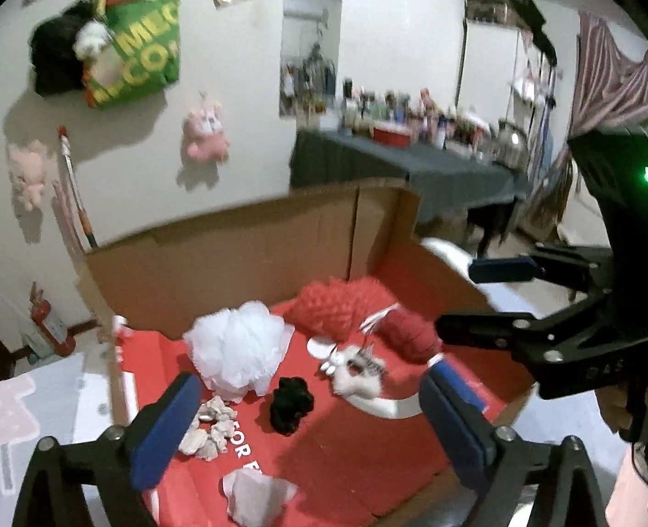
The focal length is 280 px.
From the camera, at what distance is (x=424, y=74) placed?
136.9 cm

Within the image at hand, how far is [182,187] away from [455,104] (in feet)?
5.98

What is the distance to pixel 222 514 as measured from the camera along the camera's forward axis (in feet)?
0.45

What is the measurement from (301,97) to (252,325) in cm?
121.2

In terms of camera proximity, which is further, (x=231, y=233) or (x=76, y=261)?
(x=76, y=261)

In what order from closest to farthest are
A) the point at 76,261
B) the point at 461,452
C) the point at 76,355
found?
1. the point at 461,452
2. the point at 76,355
3. the point at 76,261

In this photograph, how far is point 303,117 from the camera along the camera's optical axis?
3.859ft

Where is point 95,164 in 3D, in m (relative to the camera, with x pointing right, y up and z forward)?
(-0.858, 0.416, 0.769)

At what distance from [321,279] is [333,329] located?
0.08 m

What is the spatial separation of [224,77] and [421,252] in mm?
1051

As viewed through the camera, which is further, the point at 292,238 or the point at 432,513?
the point at 292,238

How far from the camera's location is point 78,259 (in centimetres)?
87.6

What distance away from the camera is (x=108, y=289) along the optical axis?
0.657 feet

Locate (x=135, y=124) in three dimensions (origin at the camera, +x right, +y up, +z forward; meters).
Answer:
(-0.692, 0.554, 0.797)

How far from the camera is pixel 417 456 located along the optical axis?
191mm

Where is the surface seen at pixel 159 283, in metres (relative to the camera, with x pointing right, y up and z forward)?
(-0.153, -0.015, 0.231)

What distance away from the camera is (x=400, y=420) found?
0.22m

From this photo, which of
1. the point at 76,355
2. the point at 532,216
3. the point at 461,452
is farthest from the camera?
the point at 532,216

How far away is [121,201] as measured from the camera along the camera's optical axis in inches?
35.96

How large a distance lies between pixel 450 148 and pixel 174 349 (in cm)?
138.9

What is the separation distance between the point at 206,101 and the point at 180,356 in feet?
3.43

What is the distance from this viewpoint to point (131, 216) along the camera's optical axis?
0.97 meters

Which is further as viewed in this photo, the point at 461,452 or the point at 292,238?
the point at 292,238
